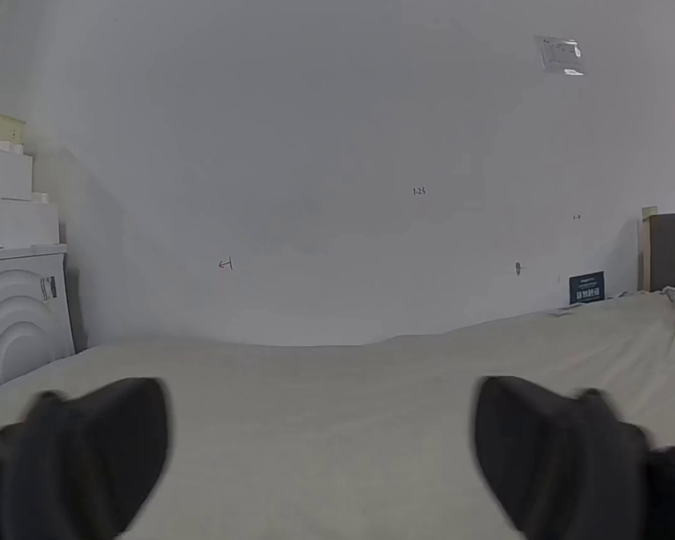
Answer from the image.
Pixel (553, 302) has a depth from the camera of 1.16 meters.
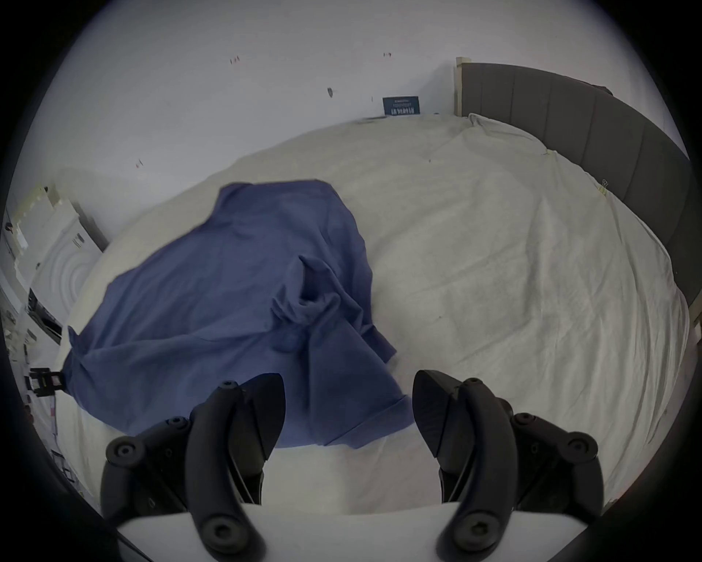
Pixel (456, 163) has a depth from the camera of 0.33 meters.
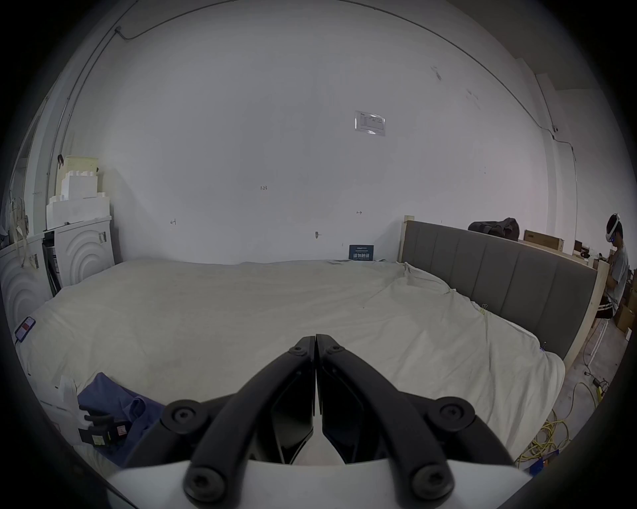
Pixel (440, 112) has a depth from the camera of 1.08 meters.
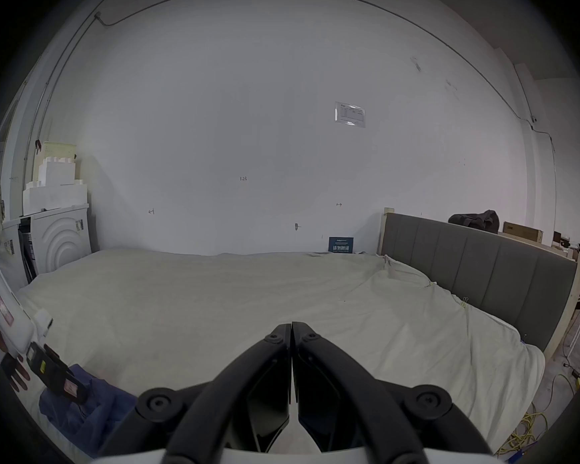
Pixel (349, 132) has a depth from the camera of 1.13 meters.
